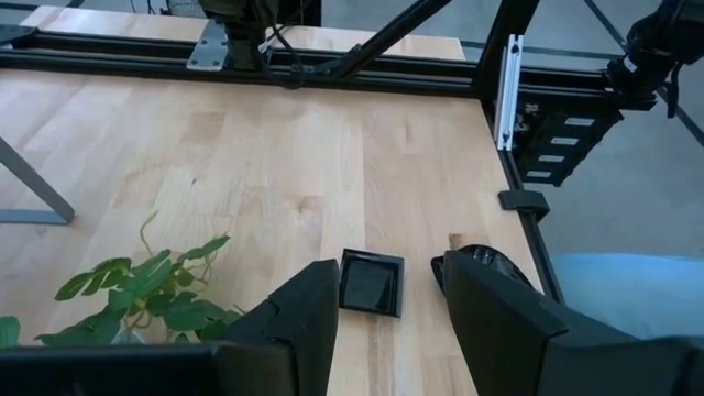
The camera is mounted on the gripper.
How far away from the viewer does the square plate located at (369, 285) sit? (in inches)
13.8 inches
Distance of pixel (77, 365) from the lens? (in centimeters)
3.6 centimeters
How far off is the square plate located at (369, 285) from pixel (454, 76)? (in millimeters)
394 millimeters
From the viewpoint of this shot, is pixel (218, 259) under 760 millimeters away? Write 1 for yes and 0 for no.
1
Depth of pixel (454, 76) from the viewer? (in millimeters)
578 millimeters
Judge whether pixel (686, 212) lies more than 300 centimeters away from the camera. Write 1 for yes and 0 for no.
0
